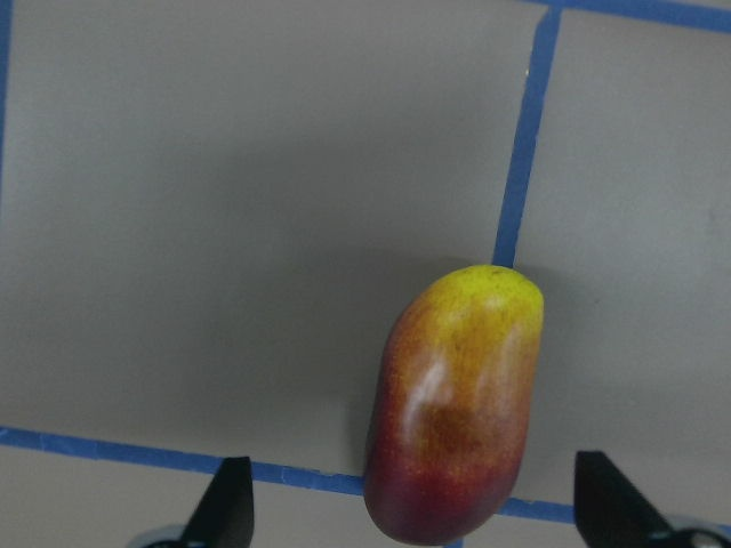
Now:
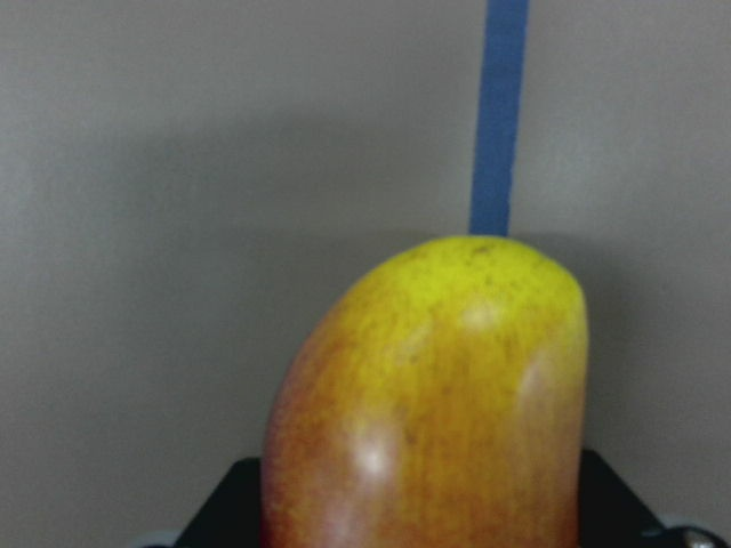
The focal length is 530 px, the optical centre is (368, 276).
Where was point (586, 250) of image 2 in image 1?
[553, 277]
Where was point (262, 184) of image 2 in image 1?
[386, 226]
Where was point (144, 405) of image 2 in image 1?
[309, 335]
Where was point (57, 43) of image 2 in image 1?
[293, 146]
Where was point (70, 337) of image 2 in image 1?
[276, 294]
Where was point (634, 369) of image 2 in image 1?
[574, 345]
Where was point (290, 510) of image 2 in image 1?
[401, 376]
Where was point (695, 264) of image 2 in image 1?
[612, 291]
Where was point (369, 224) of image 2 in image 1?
[439, 252]
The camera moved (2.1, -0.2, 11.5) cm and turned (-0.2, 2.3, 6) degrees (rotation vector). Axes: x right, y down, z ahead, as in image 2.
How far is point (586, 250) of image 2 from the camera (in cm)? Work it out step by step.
In image 1: (553, 277)
Lens distortion: small
With the camera's turn undone = (553, 277) rotated by (0.2, -2.3, -6) degrees = (529, 257)
Disparity in x = 529 - 586 = -57 px
Pixels from centre = 529 - 368 = 161 px
Depth = (focal length * move right - pixels from centre * move ahead) / disparity = (530 * 2.1 - 161 * 11.5) / (-57) = (1113 - 1851.5) / (-57) = -738.5 / (-57) = 13.0 cm
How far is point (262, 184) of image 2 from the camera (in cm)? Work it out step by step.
In image 1: (386, 226)
Lens distortion: small
With the camera's turn undone = (386, 226) rotated by (0.2, -2.3, -6) degrees = (359, 224)
Disparity in x = 359 - 262 = 97 px
Pixels from centre = 359 - 368 = -9 px
Depth = (focal length * move right - pixels from centre * move ahead) / disparity = (530 * 2.1 - (-9) * 11.5) / 97 = (1113 - (-103.5)) / 97 = 1216.5 / 97 = 12.5 cm
